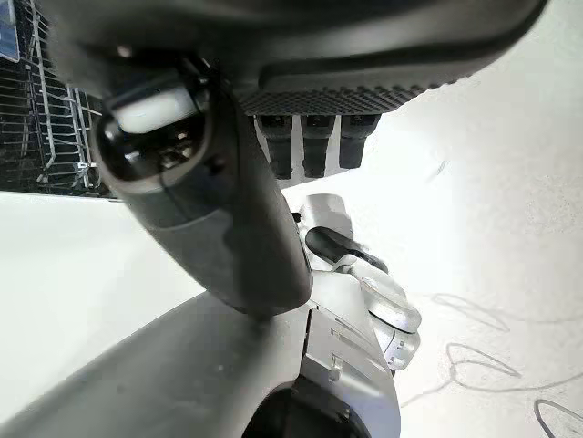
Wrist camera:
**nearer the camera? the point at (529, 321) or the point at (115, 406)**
the point at (115, 406)

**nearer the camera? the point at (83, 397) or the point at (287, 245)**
the point at (83, 397)

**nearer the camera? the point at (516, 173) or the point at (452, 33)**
the point at (452, 33)

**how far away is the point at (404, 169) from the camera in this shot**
25.2 inches

